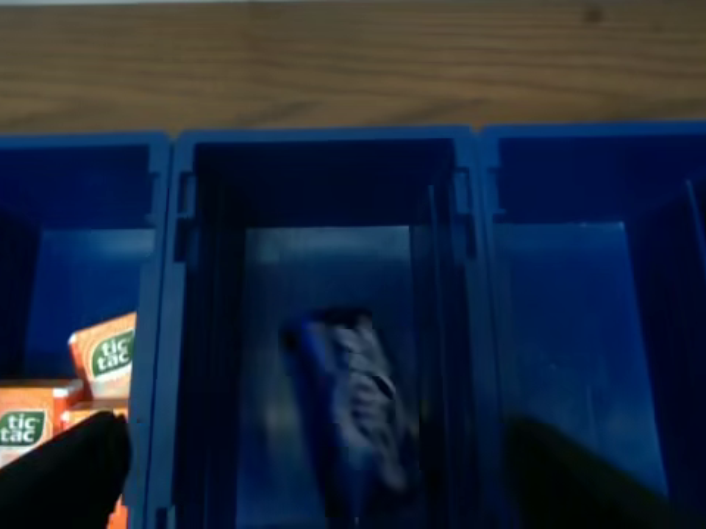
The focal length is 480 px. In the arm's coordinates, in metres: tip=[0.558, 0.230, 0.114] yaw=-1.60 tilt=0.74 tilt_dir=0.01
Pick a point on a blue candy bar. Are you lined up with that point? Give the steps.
Blue candy bar: at (353, 397)
Going straight down, the gripper lands at: (332, 405)
Offset right in the picture ≈ 0.007 m
Offset up in the picture ≈ 0.003 m
Picture right, in the arm's axes = (cos(yaw), sin(yaw)) = (cos(-1.60), sin(-1.60)) = (-0.029, -1.000)
Picture up, in the arm's axes = (-sin(yaw), cos(yaw)) = (1.000, -0.029)
Move = offset right · picture right + offset up · picture up = 0.007 · (-0.029, -1.000) + 0.003 · (1.000, -0.029) = (0.003, -0.007) m
Target = tip + move = (0.558, 0.230) + (0.003, -0.007) = (0.561, 0.223) m
Length of the move = √(0.003² + (-0.007)²) = 0.008 m
Lined up (within 0.02 m)? 0.008 < 0.02, so yes
